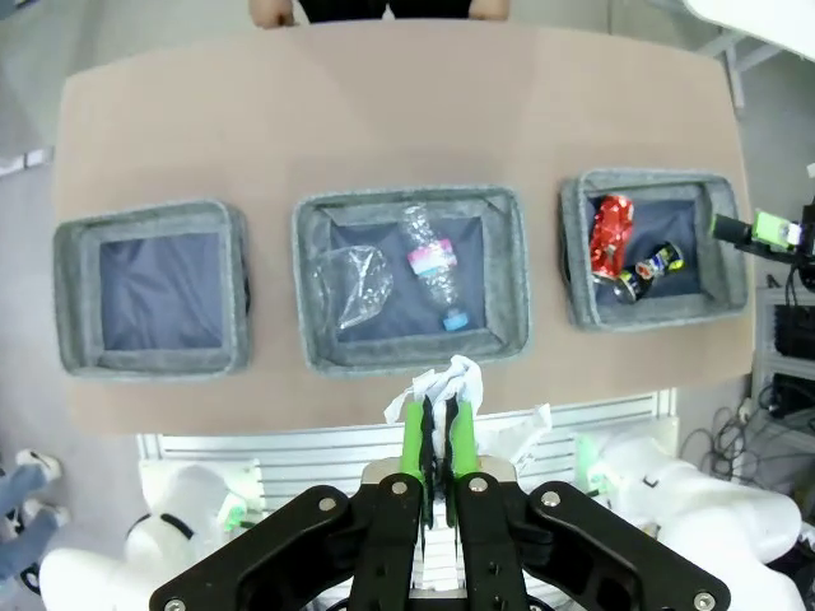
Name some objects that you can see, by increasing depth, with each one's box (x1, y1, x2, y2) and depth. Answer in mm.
- clear plastic bottle: [401, 205, 469, 331]; 576 mm
- gray fabric bin: [53, 200, 250, 381]; 594 mm
- black crushed can: [614, 242, 685, 304]; 608 mm
- gray fabric bin: [293, 186, 531, 376]; 623 mm
- gray fabric bin: [560, 168, 749, 331]; 651 mm

